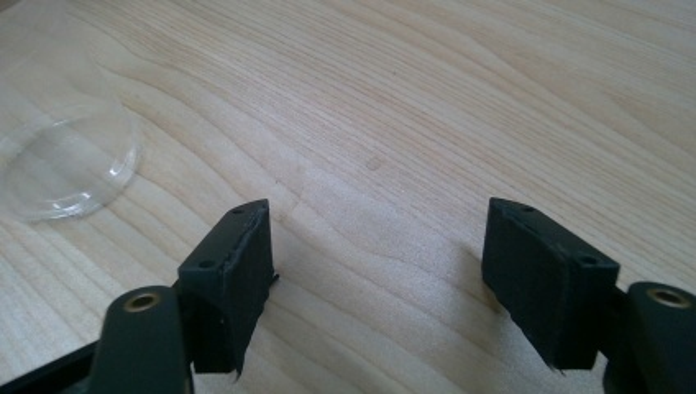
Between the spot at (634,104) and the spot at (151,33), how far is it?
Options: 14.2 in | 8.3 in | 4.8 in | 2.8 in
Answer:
8.3 in
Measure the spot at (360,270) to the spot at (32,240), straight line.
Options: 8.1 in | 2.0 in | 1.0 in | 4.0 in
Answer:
4.0 in
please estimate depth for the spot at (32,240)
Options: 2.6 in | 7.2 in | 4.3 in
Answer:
4.3 in
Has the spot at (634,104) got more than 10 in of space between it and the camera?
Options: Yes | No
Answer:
No
